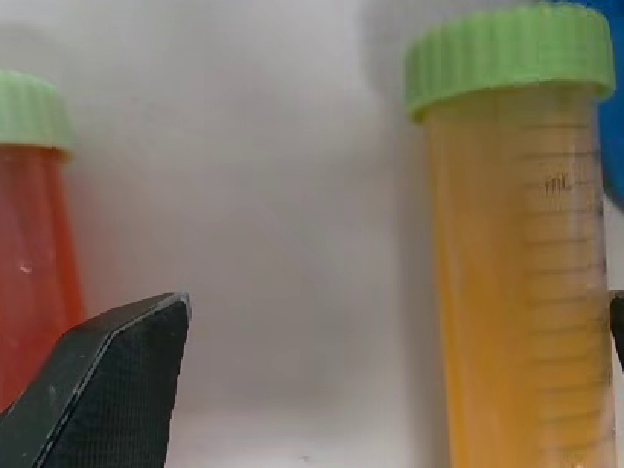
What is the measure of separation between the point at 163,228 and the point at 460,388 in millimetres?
60

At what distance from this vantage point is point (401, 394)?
111mm

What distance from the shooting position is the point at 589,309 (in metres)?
0.096

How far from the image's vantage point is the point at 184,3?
0.372 ft

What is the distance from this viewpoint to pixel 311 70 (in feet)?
0.369

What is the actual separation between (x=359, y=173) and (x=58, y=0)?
0.063 m

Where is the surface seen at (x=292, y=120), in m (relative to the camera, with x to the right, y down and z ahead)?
(-0.003, -0.021, 0.112)

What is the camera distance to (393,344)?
110 mm

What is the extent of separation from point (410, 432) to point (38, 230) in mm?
75

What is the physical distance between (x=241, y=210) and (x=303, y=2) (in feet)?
0.133

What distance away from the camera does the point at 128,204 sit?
0.361ft

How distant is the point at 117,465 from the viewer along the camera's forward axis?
7.1 cm

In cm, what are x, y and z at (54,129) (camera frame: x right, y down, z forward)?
(-4.3, -1.7, 10.3)

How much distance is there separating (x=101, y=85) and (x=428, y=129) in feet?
0.195

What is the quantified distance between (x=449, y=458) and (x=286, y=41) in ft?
0.279

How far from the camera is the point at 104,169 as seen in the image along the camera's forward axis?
4.34 inches

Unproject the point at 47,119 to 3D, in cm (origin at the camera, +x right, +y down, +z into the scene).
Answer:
(-4.3, -1.9, 10.2)

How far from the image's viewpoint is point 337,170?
0.111 meters
